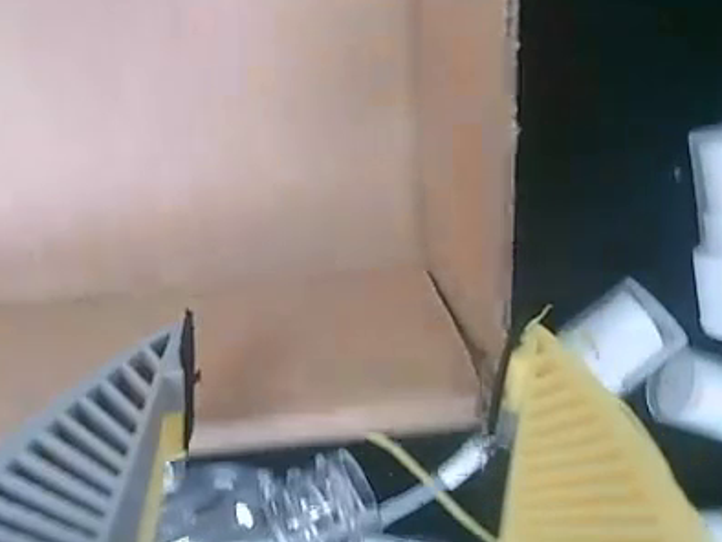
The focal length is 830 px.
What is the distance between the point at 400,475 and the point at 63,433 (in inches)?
4.41

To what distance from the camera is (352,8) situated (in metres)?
0.16

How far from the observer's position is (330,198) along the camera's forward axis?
17.4 centimetres

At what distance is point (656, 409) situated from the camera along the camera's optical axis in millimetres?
194

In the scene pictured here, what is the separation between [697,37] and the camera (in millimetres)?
172

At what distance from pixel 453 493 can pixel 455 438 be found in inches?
0.59

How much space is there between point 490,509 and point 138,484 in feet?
0.41

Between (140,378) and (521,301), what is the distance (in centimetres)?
10.1

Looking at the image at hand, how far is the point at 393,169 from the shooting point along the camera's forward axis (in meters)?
0.17

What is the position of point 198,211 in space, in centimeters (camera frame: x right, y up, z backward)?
(-3.4, 1.2, -17.2)

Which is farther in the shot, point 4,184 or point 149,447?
point 4,184

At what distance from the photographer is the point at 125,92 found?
6.40 inches

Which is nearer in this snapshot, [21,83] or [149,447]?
[149,447]

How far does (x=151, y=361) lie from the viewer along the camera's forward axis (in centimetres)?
11.3

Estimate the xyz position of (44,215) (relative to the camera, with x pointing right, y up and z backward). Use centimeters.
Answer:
(-6.6, 1.2, -16.9)

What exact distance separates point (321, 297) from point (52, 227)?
2.31 inches

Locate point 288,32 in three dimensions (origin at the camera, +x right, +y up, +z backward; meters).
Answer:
(-0.014, 0.047, -0.162)

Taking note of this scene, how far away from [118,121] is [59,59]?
16 mm

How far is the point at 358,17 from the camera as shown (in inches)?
6.39

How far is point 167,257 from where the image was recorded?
0.17 meters
